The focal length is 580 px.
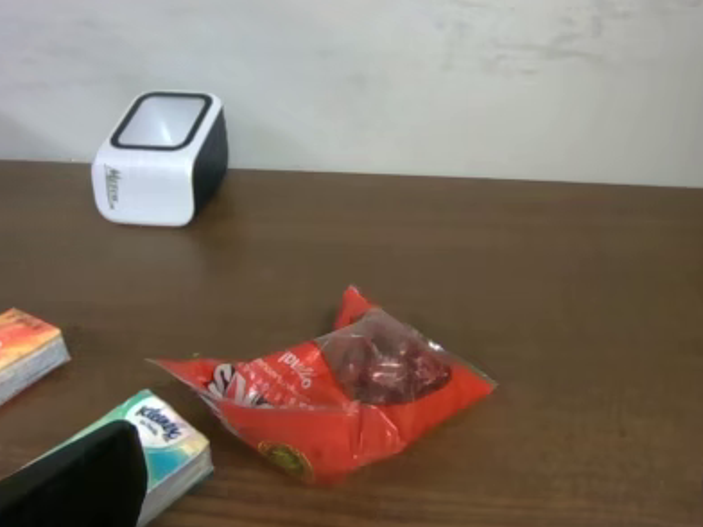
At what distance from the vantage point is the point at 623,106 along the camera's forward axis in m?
0.58

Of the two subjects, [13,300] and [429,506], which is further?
[13,300]

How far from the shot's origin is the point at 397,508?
0.28 m

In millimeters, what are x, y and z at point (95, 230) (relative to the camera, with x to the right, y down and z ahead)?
(-220, -30, 536)

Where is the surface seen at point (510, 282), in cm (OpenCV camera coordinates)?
(12.4, 1.4, 44.1)

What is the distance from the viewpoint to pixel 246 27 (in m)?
0.59

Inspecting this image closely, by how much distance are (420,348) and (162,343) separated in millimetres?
172

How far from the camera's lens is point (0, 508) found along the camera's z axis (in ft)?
0.23

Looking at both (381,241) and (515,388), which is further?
(381,241)

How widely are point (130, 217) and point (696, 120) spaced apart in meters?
0.58

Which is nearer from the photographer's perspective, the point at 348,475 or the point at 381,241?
the point at 348,475

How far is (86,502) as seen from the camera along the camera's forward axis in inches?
3.36

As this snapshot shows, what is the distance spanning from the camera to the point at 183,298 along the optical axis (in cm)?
43.9

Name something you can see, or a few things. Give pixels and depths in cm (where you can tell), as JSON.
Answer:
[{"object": "teal pack", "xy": [149, 441]}, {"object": "red packet", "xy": [339, 389], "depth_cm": 31.1}, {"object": "scanner", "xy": [162, 158], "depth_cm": 52.3}]

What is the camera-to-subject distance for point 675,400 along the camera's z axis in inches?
12.90

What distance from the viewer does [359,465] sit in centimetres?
29.4

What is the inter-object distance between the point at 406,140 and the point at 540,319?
0.986 ft

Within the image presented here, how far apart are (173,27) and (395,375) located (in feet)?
1.51
